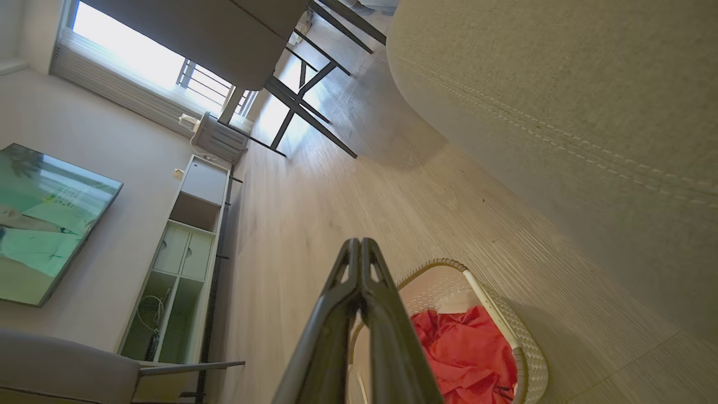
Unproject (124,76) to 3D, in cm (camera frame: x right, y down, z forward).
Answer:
(-263.7, -140.9, 303.6)

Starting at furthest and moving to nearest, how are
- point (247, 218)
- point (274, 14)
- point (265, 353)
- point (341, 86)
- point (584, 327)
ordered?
point (247, 218)
point (341, 86)
point (265, 353)
point (274, 14)
point (584, 327)

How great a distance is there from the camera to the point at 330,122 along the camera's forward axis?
1.491m

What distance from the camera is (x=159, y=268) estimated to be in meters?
1.623

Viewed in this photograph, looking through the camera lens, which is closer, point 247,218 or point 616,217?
point 616,217

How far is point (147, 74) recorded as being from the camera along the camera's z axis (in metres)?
3.239

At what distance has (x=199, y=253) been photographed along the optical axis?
1865 mm

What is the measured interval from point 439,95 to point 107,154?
3.376 m

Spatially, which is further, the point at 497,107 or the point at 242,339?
the point at 242,339

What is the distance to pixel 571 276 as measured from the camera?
0.403m

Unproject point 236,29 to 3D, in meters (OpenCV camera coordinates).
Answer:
(-0.339, -0.478, 0.761)

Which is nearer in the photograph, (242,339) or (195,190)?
(242,339)

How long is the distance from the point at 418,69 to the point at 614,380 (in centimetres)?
45.2

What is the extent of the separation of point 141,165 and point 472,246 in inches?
128.81

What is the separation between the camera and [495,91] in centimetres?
22.0

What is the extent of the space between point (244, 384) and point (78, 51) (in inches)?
151.08

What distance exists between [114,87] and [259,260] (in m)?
3.149

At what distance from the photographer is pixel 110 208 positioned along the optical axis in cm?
216.3

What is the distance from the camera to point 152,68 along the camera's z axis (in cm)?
324.8

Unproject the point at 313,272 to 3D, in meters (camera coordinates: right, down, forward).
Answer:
(-0.168, 0.273, 1.046)

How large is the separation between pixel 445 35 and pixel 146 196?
2.976m

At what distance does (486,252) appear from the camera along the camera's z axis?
52.4 centimetres

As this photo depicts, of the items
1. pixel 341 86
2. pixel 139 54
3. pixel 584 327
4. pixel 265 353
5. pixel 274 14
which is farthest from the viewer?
pixel 139 54
